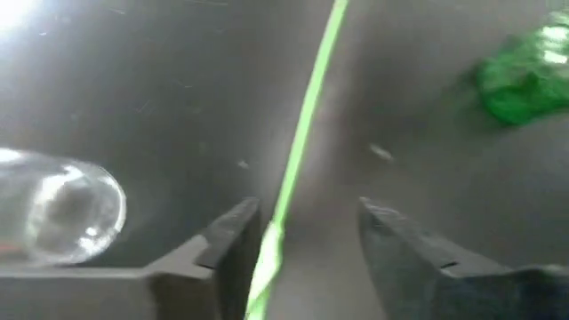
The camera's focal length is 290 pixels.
From the lens, point (537, 220) is about 21.2 cm away.
The distance between the lens and point (195, 114) is 18.5 cm.
The estimated depth of point (250, 127) from the camera is 19.0 cm.
Looking at point (174, 210) and point (447, 22), what sits nearer the lens is point (174, 210).
The range from the camera to point (394, 98) is 20.9 cm.
